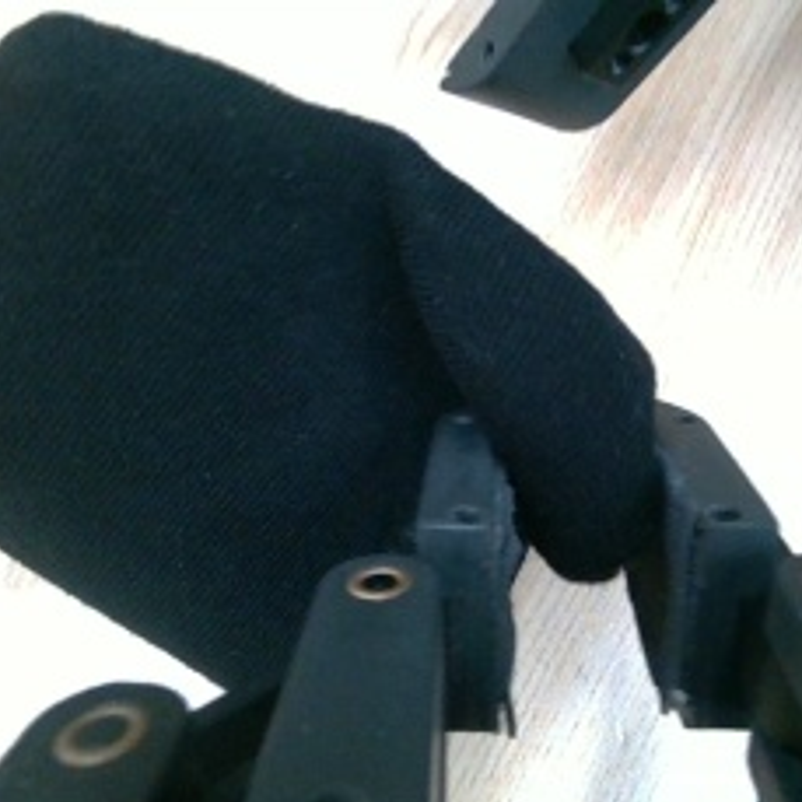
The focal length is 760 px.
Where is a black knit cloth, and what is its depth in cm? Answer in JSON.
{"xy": [190, 292], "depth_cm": 9.1}
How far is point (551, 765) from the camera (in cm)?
12.8
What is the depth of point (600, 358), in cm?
8.8
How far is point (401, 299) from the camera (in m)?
0.092
